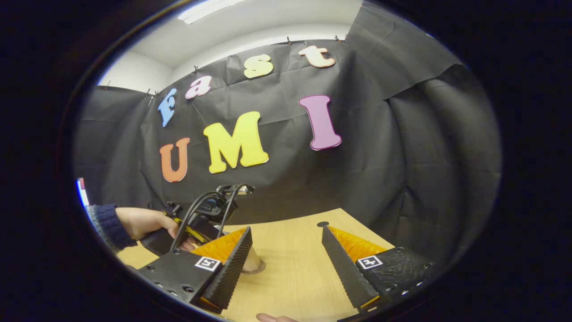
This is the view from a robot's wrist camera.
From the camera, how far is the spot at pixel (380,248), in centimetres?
7.6 centimetres
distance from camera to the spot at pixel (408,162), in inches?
22.6 inches
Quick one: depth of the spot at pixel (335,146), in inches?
25.5 inches
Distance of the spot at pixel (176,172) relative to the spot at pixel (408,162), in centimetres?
139.5 centimetres
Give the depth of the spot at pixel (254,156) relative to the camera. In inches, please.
27.2 inches
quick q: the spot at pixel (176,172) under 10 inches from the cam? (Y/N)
N
